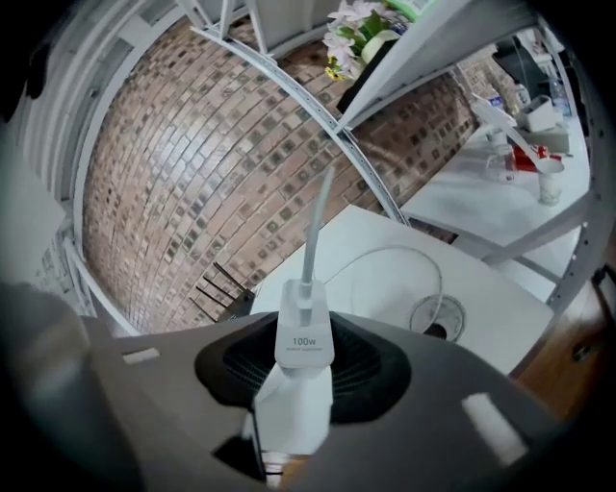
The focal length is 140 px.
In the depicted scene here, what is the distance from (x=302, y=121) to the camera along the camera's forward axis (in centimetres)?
44.5

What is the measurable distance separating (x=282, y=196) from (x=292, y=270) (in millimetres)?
284

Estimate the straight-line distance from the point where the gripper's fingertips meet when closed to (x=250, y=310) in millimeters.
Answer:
482

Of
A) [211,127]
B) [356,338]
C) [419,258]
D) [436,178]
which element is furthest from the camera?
[436,178]

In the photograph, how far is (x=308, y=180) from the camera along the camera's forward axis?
526mm

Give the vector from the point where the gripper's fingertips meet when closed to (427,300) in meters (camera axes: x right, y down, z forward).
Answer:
(0.151, 0.017, 0.029)

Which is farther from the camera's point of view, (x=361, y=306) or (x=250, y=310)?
(x=250, y=310)

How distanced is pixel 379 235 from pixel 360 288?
130mm

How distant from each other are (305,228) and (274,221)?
5.07 inches

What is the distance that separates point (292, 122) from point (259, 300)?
26.79 inches

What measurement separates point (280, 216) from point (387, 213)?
0.46m

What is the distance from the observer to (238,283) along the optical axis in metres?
0.53

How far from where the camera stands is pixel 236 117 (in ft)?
1.39

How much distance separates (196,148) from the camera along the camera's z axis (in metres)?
0.45

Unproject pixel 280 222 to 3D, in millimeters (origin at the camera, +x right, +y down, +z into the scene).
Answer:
(-105, -79, 580)

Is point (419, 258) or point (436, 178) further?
point (436, 178)

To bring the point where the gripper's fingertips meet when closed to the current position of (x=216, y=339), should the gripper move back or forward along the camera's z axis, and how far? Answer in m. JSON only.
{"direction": "back", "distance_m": 0.052}

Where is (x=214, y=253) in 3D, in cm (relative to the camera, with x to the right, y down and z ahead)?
(-43.3, 5.4, 61.5)

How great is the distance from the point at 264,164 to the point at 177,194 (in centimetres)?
42.7

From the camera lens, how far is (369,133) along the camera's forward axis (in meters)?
0.46

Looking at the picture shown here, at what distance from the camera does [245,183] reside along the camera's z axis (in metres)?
0.52

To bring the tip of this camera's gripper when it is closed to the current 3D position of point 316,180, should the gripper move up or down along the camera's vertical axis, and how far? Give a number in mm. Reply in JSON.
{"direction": "up", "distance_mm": 288}

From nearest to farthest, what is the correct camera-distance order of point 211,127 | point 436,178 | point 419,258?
point 419,258 → point 211,127 → point 436,178

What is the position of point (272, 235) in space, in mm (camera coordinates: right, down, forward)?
(-140, -24, 599)

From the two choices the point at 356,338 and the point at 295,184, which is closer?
the point at 356,338

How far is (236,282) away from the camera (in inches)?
20.66

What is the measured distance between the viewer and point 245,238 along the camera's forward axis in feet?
1.96
